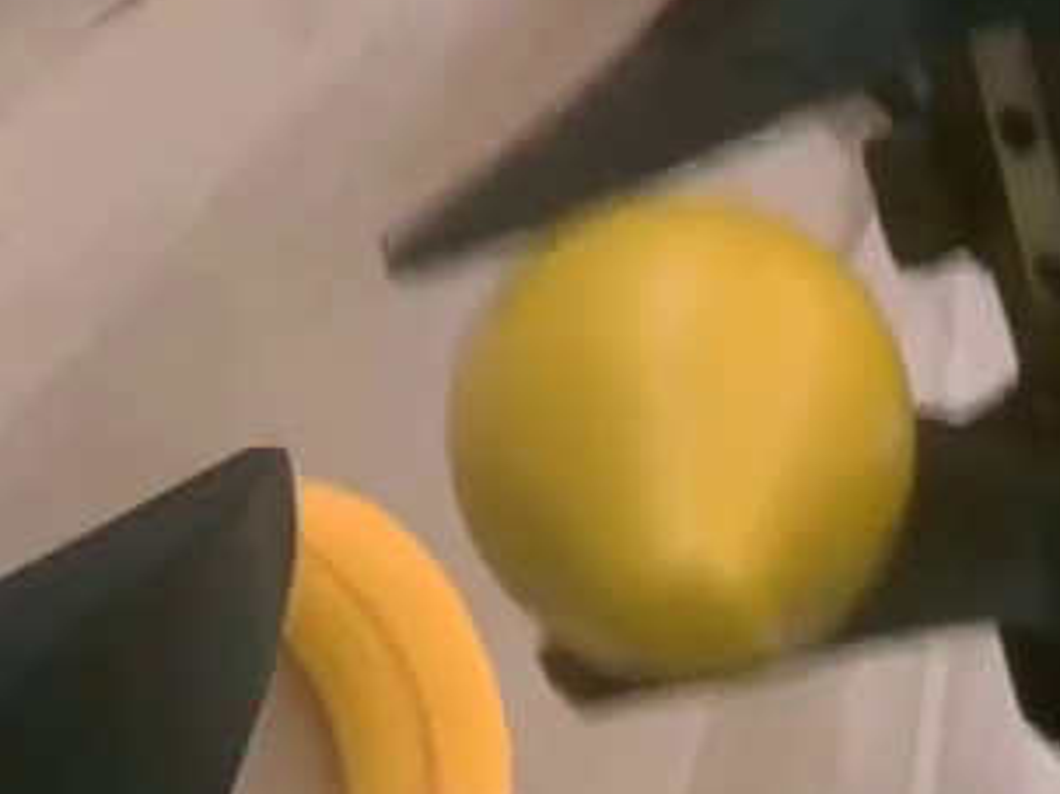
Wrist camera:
**Hey, how wide's the round yellow fruit in inches?**
1.6

